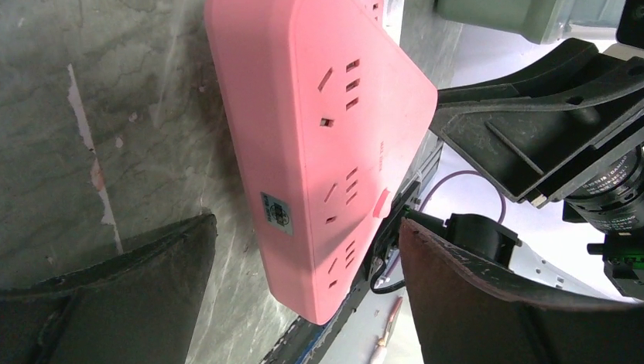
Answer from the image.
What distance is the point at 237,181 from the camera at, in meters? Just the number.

0.160

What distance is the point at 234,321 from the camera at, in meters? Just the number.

0.196

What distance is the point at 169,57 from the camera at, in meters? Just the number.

0.110

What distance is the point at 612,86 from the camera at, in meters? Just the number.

0.178

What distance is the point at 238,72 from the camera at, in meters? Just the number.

0.089

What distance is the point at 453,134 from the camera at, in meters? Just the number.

0.197

